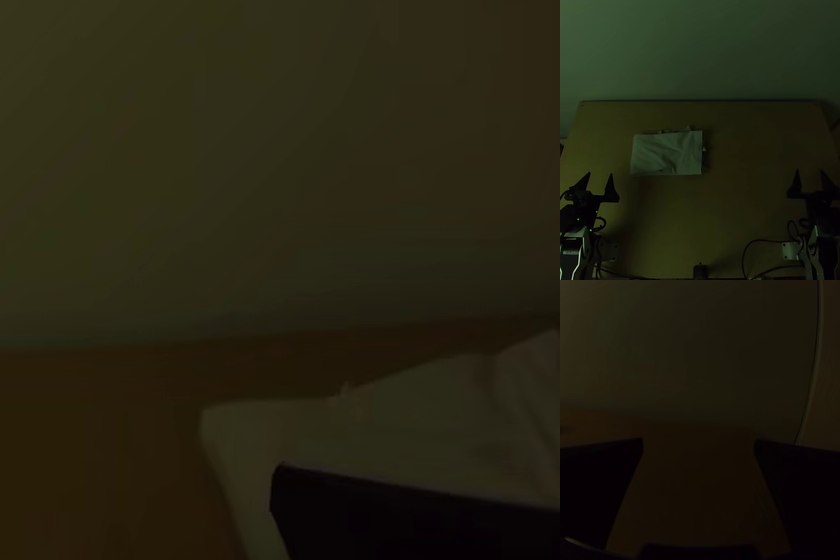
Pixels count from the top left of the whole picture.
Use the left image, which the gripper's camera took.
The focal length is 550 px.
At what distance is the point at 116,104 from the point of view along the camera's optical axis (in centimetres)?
51.2

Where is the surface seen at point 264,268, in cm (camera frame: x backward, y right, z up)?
(-60.5, -1.7, 1.2)

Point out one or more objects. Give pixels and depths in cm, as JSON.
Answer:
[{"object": "shirt", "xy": [431, 428], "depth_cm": 35.8}]

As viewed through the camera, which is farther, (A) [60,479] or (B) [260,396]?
(B) [260,396]

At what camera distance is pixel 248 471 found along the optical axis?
309 millimetres

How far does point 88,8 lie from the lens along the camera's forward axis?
47.9cm

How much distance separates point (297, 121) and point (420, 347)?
267 millimetres

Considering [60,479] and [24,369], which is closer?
[60,479]

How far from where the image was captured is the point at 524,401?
37.0 centimetres

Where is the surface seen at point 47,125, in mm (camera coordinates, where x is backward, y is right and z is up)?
(-494, -219, 158)

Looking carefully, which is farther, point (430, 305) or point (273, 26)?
point (430, 305)

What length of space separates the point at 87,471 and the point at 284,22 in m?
0.479

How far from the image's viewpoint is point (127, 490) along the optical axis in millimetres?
309

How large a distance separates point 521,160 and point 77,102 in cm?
56.2

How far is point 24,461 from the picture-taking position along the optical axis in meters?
0.327

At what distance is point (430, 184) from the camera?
652 millimetres

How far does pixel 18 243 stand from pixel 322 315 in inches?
13.66

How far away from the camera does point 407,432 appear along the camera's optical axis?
35.5cm
